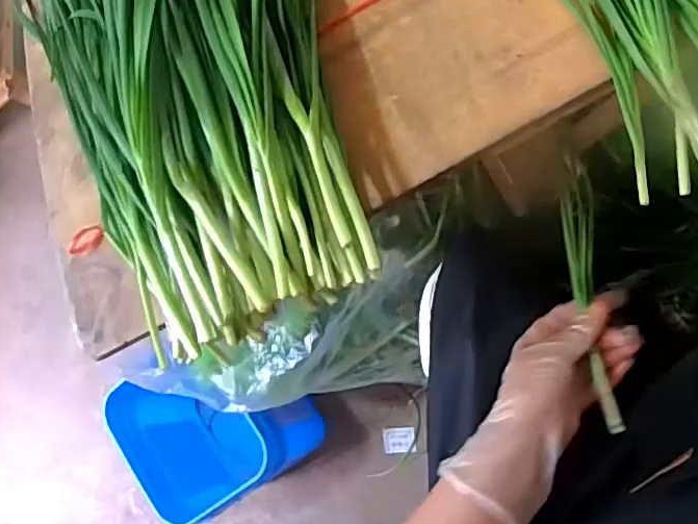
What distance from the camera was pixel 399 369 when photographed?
2.477 feet

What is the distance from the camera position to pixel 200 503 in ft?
2.991

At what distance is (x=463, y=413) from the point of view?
20.46 inches

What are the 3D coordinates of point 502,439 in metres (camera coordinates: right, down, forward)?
(0.095, 0.116, 0.392)

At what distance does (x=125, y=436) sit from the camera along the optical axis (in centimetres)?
89.9

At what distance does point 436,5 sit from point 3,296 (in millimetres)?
1279

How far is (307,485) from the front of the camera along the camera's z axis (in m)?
0.989

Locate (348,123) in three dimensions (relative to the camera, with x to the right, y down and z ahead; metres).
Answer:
(-0.001, -0.087, 0.400)

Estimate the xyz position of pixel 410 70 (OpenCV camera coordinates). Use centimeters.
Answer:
(3.8, -11.9, 38.6)

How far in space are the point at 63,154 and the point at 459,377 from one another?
1.241 feet

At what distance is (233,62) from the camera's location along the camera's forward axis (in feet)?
1.168

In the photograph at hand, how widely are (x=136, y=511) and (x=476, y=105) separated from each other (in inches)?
42.23

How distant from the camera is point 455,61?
37.6 centimetres

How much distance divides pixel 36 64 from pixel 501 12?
413mm

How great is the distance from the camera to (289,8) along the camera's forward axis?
0.385 metres

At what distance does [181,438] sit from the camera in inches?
39.42
